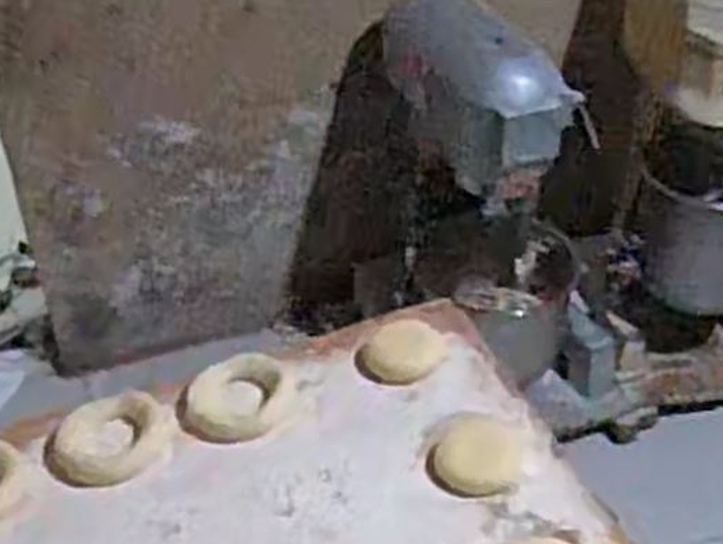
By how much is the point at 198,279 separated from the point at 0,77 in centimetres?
50.9

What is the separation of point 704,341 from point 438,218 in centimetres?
54.1

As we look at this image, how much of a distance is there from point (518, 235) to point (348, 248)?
0.380 meters

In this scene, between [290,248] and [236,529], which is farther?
[290,248]

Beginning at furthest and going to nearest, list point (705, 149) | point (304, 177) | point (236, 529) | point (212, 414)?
point (304, 177) → point (705, 149) → point (212, 414) → point (236, 529)

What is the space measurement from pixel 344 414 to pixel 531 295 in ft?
3.964

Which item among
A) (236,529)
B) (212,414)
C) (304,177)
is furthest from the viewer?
(304,177)

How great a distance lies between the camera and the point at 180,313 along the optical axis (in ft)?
6.924

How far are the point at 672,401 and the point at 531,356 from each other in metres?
0.286

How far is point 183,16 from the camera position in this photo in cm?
196.6

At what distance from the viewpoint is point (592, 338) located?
1.921 metres

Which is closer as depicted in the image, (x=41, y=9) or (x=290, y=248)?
(x=41, y=9)

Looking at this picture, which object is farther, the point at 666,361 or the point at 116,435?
the point at 666,361

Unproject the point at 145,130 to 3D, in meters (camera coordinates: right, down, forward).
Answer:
(-0.398, -0.261, 2.022)

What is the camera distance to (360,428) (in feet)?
2.328

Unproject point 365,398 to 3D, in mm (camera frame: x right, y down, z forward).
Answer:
(3, 85, 730)

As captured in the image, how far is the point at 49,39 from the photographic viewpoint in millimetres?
1901

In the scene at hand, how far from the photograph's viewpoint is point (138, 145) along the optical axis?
202.1 cm

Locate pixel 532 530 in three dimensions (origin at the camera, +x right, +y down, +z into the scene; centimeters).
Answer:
(10.2, 15.4, 63.8)

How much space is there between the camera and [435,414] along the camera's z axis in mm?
712

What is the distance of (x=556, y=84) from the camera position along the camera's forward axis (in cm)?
162.3

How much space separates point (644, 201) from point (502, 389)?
1.268 m

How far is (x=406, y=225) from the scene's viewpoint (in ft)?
6.572
